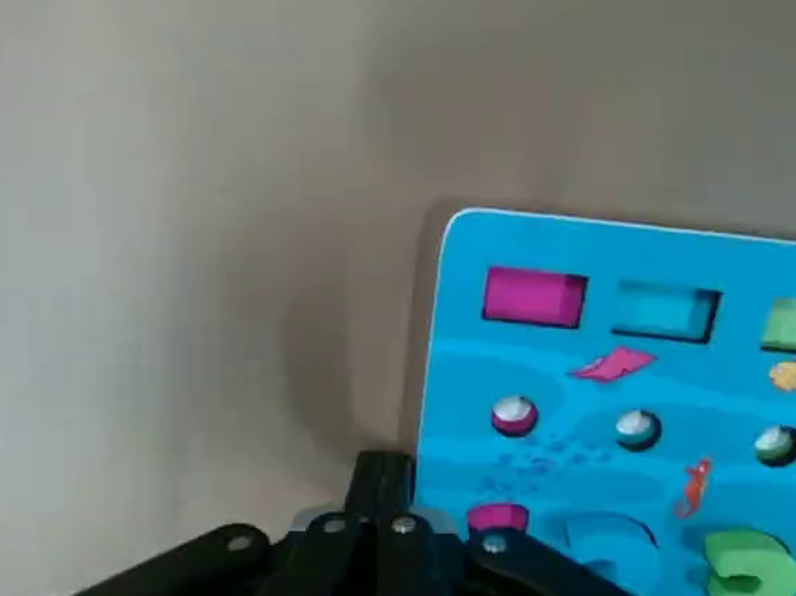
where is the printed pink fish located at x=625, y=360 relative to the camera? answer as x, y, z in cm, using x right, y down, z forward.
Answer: (5.3, 1.4, 13.7)
